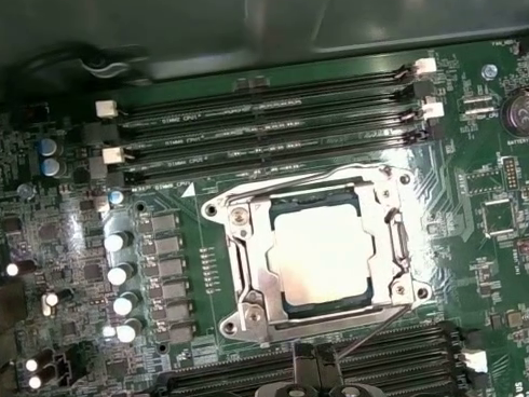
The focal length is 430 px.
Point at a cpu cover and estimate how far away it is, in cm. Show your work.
Position in the image: (253, 270)
Edge pixels: (231, 267), (408, 237)
Size in the image = sqrt((408 - 231)**2 + (267 - 237)**2) = 180 px
Physical size ~ 8.4 cm
Distance = focal length * physical size / size in the image = 430 * 8.4 / 180 = 20.1 cm
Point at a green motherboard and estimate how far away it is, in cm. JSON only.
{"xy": [500, 248], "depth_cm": 21.1}
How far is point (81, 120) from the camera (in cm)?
19.8
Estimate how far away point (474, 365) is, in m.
0.190
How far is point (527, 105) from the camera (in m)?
0.208
